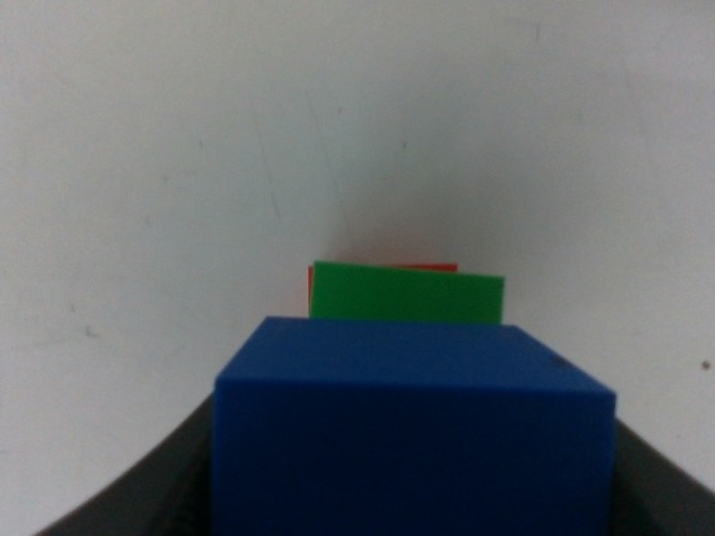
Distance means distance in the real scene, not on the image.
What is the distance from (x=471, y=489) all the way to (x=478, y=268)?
0.186 metres

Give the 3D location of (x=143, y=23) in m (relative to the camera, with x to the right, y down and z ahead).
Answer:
(-0.086, -0.099, 0.271)

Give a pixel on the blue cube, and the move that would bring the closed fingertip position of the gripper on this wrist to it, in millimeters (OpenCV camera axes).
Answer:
[413, 434], offset (3, -10, -25)

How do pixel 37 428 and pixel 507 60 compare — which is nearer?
pixel 37 428

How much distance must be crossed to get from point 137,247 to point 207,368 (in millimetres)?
55

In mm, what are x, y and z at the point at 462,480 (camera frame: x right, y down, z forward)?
(15, 29, 94)

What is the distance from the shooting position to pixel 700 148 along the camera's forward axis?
0.288 m

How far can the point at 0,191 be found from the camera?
25.9 centimetres

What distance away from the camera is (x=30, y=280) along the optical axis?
0.843 feet

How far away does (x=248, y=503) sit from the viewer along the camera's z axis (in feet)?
0.306

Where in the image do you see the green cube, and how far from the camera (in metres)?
[405, 292], 0.178 metres

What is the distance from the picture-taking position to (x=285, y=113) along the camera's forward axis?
0.273 m

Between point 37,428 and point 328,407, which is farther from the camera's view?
point 37,428

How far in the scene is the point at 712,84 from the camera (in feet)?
0.954

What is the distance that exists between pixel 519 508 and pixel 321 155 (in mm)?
198

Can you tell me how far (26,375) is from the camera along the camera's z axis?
0.832 feet

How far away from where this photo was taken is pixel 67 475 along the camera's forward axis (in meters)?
0.252

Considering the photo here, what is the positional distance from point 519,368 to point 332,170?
17.6 centimetres
